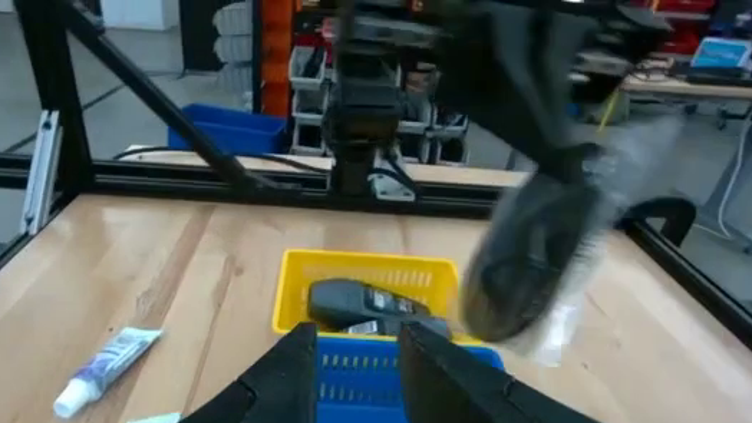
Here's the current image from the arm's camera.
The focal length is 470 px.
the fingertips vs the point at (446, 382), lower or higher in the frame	higher
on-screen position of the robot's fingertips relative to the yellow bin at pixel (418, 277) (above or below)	below
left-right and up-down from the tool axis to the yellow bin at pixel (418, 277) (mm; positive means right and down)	85, 104
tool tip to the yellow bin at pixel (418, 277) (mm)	316
